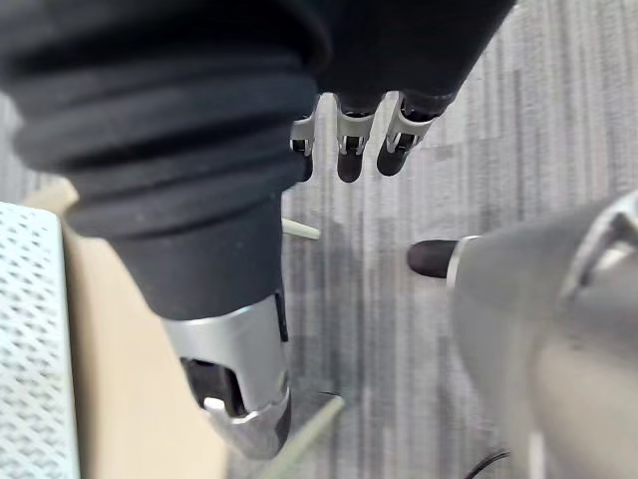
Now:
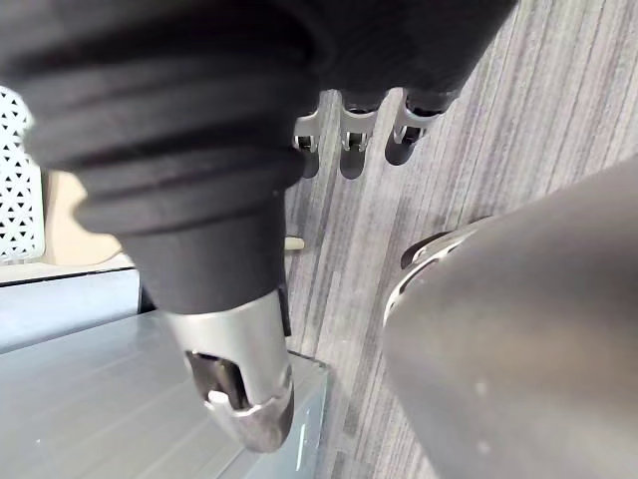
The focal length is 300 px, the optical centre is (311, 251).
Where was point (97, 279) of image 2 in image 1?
out of view
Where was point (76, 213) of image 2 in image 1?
on the gripper
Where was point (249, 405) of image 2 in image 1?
on the gripper
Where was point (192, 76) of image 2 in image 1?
on the gripper
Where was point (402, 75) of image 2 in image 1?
on the gripper
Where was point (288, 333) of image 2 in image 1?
on the gripper
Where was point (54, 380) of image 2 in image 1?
out of view
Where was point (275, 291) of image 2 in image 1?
on the gripper
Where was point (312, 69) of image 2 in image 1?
on the gripper
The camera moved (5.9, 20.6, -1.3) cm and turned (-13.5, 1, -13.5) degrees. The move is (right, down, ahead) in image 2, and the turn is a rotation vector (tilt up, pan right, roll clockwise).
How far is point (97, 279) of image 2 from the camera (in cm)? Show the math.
Same point in image 1: out of view, so can't triangulate
Estimated depth ≈ 66.2 cm
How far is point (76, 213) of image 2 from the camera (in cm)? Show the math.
Same point in image 1: it moves with the camera, so can't triangulate
Estimated depth ≈ 5.2 cm
